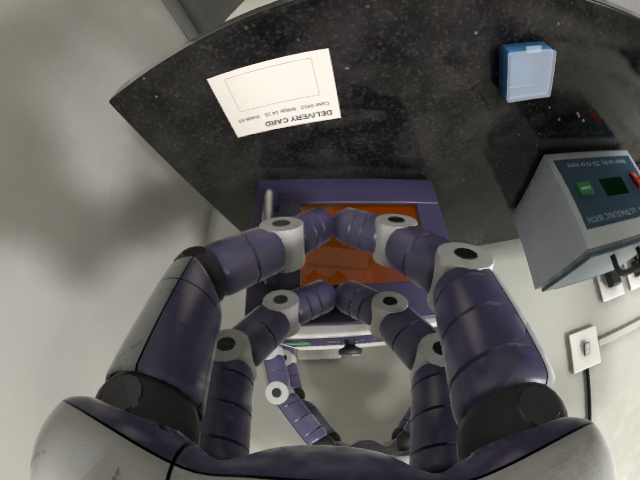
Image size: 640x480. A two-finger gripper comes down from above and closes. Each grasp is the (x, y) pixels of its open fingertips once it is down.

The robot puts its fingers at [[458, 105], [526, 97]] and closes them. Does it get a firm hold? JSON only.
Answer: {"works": false, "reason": "slips"}

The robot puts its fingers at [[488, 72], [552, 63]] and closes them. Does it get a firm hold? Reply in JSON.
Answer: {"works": true}

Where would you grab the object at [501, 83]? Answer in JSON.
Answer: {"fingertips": [[486, 70], [553, 65]]}

